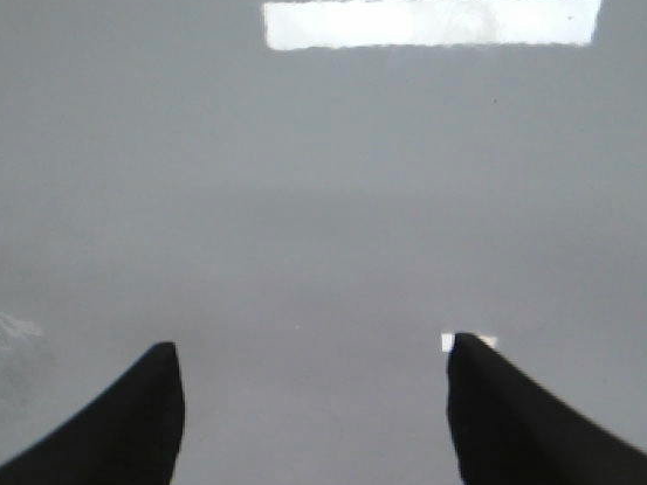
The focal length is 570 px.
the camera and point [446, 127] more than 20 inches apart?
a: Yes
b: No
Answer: b
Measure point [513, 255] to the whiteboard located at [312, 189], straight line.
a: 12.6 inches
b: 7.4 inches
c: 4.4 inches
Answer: c
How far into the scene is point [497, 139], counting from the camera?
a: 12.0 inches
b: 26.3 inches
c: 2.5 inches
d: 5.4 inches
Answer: a
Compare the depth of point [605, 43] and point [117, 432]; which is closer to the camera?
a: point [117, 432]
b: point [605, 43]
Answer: a
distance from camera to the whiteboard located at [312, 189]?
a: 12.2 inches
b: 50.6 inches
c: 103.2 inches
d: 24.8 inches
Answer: a
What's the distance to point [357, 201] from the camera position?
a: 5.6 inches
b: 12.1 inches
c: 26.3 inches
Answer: b
